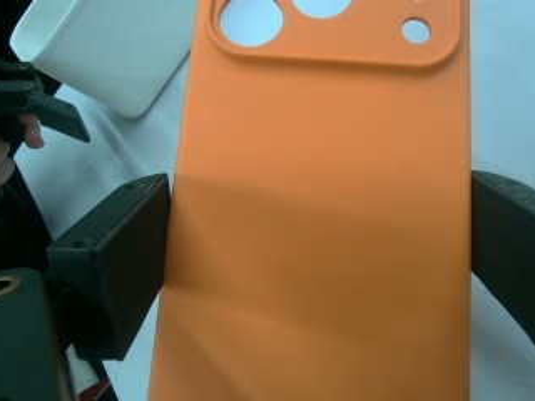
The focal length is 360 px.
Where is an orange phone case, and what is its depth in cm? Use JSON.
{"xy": [313, 311], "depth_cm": 8.0}
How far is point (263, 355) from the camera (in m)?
0.08
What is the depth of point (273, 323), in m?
0.08
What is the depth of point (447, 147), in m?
0.08
